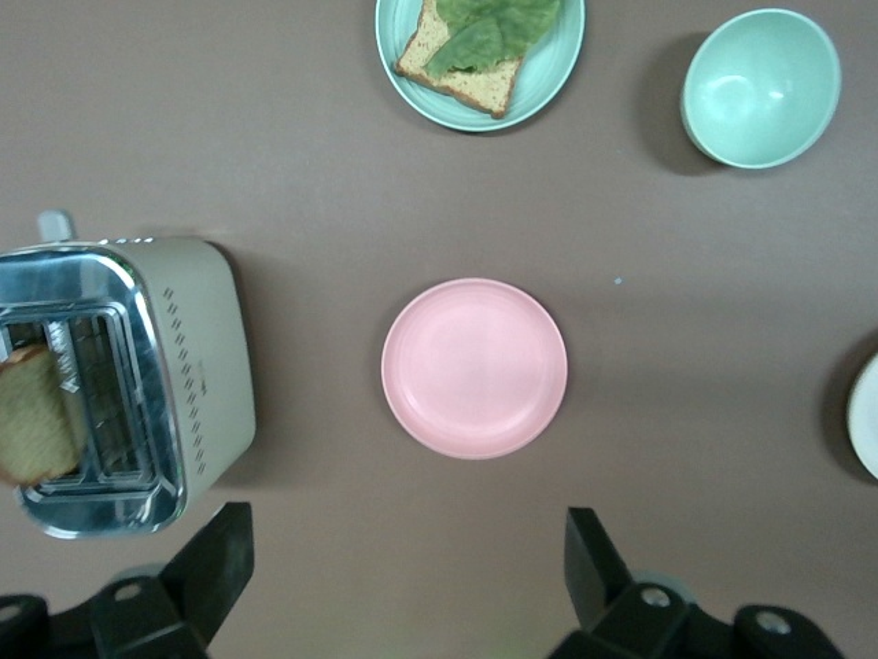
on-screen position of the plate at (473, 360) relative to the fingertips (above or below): above
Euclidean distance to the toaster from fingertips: 352 mm
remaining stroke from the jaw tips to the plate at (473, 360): 428 mm
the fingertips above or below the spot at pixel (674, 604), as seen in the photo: above
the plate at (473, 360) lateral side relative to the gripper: right
